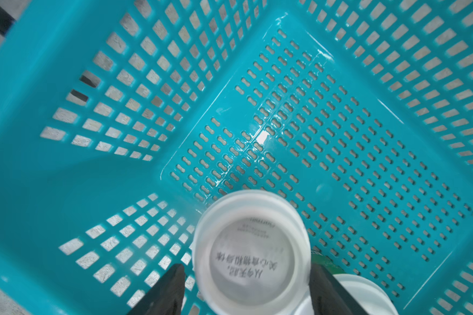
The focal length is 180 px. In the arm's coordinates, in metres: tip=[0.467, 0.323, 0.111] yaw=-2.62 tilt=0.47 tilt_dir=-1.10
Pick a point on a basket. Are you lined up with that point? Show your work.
Basket: at (342, 103)
Spot straight below the gripper: (248, 270)
Error right in the picture ≈ 0.094 m
Error up in the picture ≈ 0.111 m
Picture right, in the arm's axes = (cos(yaw), sin(yaw)) = (cos(-2.62), sin(-2.62)) = (-0.867, -0.498)
Picture up, in the arm's axes = (-sin(yaw), cos(yaw)) = (0.498, -0.867)
Move = error right · picture right + error up · picture up = 0.094 · (-0.867, -0.498) + 0.111 · (0.498, -0.867) = (-0.026, -0.143) m
Target = tip + move = (0.467, 0.323) + (-0.026, -0.143) = (0.441, 0.180) m
Distance to move = √((-0.026)² + (-0.143)²) = 0.145 m
Lined up (within 0.02 m)? 0.145 ≥ 0.02, so no
